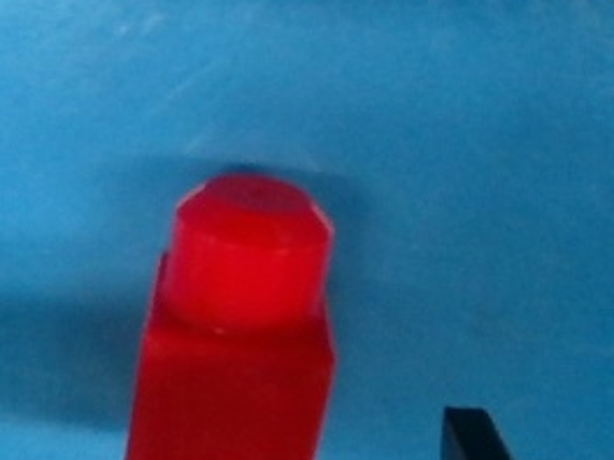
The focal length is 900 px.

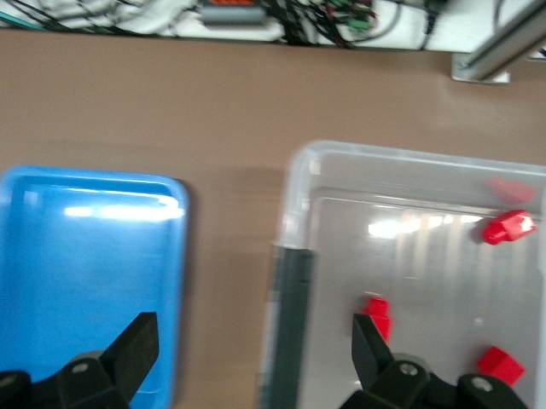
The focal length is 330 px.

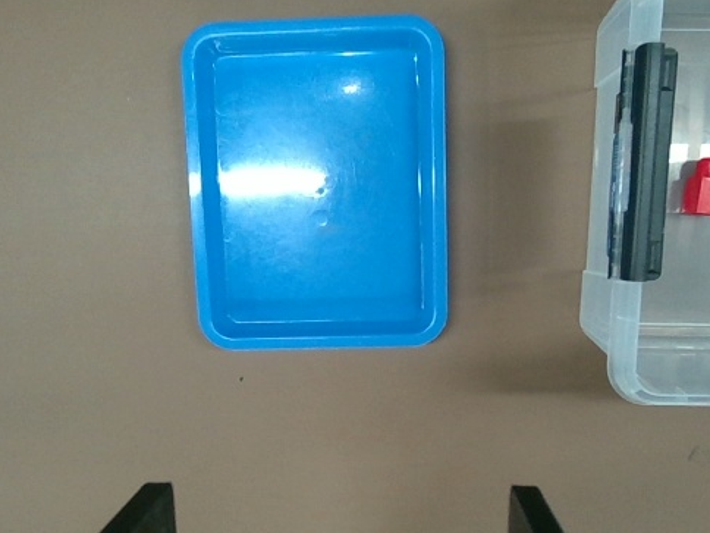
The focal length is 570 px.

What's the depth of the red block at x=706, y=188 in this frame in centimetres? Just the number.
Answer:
55.9
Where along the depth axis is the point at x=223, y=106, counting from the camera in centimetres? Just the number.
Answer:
61.9
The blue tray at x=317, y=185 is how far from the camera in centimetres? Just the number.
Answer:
62.0
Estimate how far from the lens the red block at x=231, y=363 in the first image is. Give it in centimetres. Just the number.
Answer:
15.0
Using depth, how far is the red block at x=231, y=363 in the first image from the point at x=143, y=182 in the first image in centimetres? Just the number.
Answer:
4.0
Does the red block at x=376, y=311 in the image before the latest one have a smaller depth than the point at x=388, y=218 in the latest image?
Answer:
Yes
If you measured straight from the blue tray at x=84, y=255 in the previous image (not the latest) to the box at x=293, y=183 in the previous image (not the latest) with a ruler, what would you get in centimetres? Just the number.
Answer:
34.1
